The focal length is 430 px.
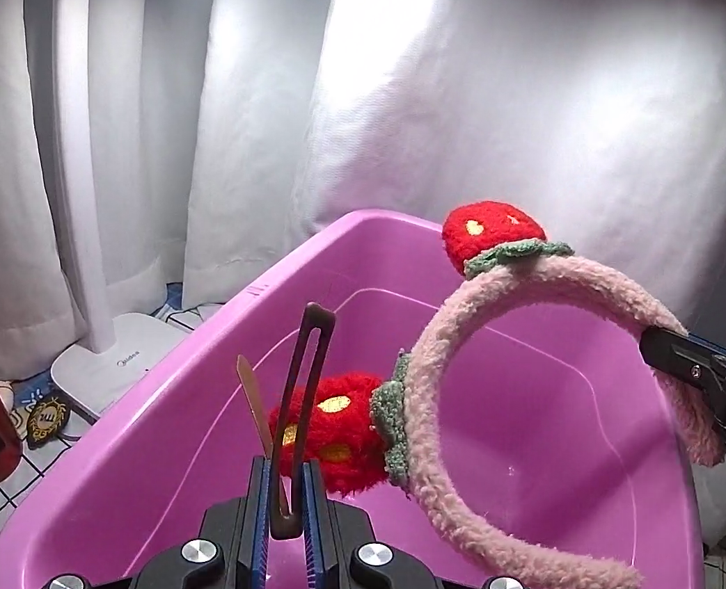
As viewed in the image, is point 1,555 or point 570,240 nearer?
point 1,555

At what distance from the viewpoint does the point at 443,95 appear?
31.2cm

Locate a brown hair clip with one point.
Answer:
(303,412)

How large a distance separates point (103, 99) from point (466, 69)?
0.999 ft

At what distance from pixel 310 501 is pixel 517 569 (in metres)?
0.083

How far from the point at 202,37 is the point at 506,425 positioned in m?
0.482

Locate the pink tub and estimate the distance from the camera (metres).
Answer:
[118,452], 0.124 metres

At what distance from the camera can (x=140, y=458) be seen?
137 mm

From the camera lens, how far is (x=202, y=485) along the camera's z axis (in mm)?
189

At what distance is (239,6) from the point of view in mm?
300

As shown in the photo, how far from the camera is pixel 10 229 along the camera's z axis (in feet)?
0.869

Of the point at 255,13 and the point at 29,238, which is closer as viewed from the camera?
the point at 29,238

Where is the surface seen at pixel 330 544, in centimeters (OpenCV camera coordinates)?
(-0.5, 5.1, 7.7)

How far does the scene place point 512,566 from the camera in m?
0.119

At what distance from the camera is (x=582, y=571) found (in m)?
0.116

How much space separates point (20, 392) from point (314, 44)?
45.3cm

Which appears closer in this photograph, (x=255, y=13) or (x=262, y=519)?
(x=262, y=519)

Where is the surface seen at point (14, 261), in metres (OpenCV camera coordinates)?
(-0.297, -0.043, 0.281)

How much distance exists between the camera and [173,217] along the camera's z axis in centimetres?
47.6
